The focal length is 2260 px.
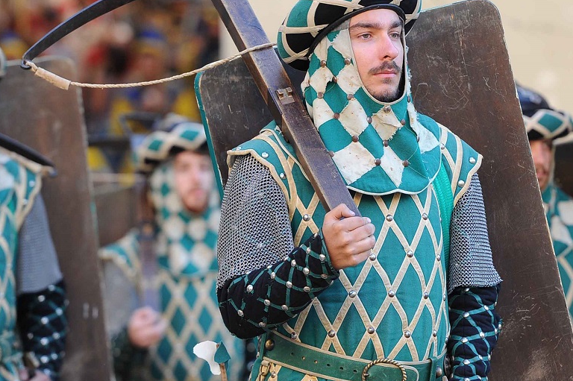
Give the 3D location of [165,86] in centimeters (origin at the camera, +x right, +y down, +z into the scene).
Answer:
(-98, -84, 1834)

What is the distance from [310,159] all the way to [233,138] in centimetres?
92

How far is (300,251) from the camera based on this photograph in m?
5.04

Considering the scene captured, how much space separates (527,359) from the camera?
6588 mm

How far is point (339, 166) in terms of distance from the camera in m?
5.43

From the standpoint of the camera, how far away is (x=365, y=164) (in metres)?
5.45

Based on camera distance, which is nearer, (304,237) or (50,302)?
(304,237)

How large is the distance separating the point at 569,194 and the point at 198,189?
2183 millimetres

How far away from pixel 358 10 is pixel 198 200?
17.1ft

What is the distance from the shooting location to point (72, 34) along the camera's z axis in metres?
19.5

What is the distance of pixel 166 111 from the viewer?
1790cm

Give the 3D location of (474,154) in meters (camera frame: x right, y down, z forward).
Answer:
(0.50, -0.10, 6.03)

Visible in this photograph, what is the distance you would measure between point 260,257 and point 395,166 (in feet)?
1.41

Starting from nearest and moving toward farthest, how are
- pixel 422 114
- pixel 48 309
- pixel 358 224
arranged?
pixel 358 224 → pixel 422 114 → pixel 48 309

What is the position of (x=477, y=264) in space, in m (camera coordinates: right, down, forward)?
(0.48, 0.19, 5.74)

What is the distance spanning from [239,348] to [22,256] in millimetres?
2174

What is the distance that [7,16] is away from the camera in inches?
859

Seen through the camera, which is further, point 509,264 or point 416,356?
point 509,264

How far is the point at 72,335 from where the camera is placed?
8824 mm

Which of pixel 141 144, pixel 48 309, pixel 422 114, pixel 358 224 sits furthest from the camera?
pixel 141 144

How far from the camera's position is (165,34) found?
66.6 feet

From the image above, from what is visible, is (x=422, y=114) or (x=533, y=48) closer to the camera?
(x=422, y=114)

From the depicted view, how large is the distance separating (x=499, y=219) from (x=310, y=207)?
49.8 inches
